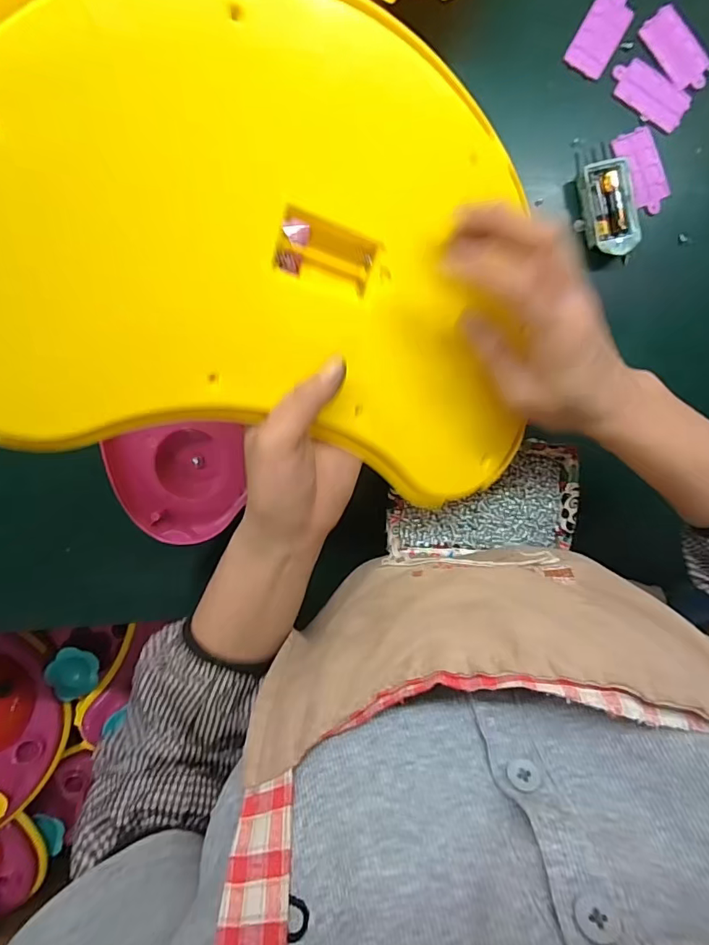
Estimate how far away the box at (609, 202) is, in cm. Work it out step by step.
Edge pixels: (599, 161), (618, 258)
True size ≈ 8.2 cm
Size in the image = √((618 - 599)² + (258 - 161)²) = 99 px
Focal length ≈ 470 px
Distance from the camera = focal length × true size / size in the image = 470 × 8.2 / 99 = 38.9 cm
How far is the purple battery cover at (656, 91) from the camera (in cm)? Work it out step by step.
Edge pixels: (614, 67), (682, 118)
True size ≈ 7.1 cm
Size in the image = √((682 - 614)² + (118 - 67)²) = 85 px
Distance from the camera = focal length × true size / size in the image = 470 × 7.1 / 85 = 39.3 cm
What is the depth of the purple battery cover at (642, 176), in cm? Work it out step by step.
Edge pixels: (625, 133), (659, 212)
True size ≈ 7.2 cm
Size in the image = √((659 - 625)² + (212 - 133)²) = 86 px
Distance from the camera = focal length × true size / size in the image = 470 × 7.2 / 86 = 39.3 cm
